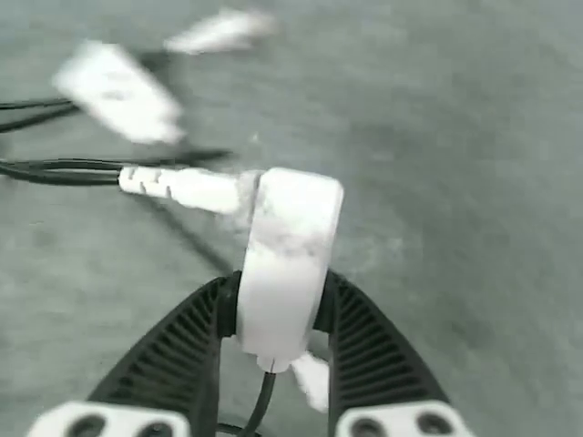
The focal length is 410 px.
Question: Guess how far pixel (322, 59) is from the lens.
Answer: About 24.4cm from the camera.

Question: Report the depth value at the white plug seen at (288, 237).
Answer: I'd estimate 11.9cm.

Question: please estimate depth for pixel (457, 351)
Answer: That's 23.3cm.

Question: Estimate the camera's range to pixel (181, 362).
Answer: 9.0cm from the camera.

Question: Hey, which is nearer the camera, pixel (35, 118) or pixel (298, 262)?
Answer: pixel (298, 262)

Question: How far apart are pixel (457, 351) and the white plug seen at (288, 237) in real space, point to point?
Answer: That's roughly 16.3cm.

